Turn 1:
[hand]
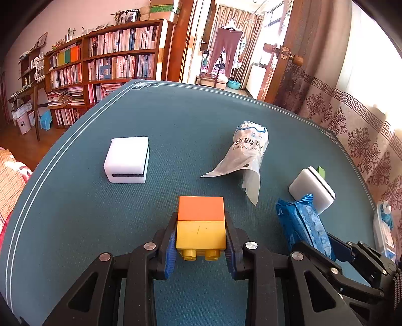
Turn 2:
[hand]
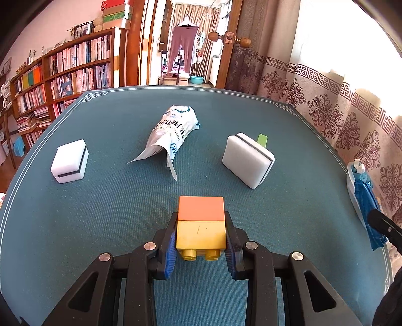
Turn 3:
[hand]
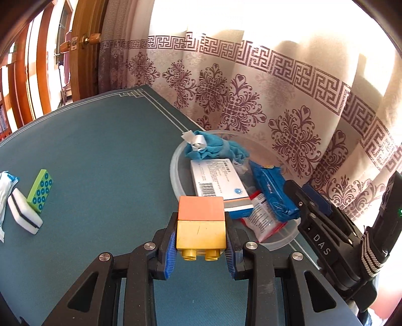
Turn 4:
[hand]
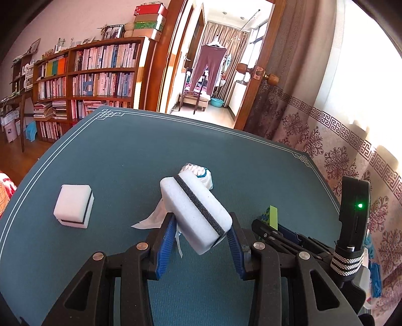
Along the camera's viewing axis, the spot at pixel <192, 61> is 2.372m out.
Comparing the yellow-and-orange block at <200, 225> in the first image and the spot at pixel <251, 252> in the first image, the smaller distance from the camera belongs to the spot at pixel <251, 252> in the first image.
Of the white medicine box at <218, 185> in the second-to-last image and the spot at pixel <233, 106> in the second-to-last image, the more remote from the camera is the spot at pixel <233, 106> in the second-to-last image.
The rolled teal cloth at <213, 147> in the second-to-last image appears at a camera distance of 0.225m.
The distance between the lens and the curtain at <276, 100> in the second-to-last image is 0.246m.
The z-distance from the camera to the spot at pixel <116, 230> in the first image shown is 0.122m.
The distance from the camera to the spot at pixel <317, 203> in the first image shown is 0.151m.
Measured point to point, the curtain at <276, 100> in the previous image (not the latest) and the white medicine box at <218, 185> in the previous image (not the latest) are 0.204m apart.
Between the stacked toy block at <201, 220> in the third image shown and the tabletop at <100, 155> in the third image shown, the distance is 0.225m.
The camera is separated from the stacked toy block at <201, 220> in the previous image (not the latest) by 0.097m.
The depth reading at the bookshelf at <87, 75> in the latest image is 0.850m.
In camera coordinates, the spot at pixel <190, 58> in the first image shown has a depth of 1.216m.
